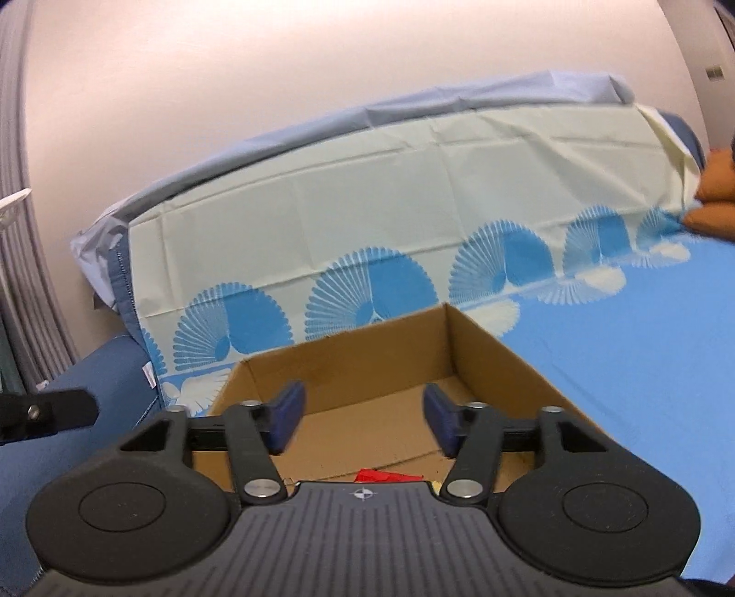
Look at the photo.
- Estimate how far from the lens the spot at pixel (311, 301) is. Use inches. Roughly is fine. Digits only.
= 27
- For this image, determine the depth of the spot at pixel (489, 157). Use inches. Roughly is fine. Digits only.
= 27
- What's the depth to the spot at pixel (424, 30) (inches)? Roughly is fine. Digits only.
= 28
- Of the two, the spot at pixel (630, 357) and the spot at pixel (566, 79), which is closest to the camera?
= spot at pixel (630, 357)
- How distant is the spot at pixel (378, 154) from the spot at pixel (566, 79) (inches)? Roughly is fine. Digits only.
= 27
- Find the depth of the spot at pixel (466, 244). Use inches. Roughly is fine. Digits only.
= 27
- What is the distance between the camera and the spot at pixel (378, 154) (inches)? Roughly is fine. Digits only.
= 26
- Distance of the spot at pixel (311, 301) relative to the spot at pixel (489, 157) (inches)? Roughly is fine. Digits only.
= 20
